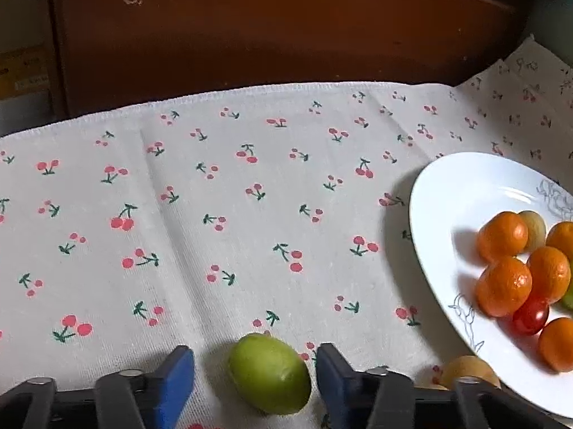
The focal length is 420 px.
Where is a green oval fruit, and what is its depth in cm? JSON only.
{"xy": [268, 373], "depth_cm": 15.2}
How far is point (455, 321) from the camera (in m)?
0.183
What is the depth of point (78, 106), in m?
0.318
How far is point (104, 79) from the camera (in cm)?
30.6
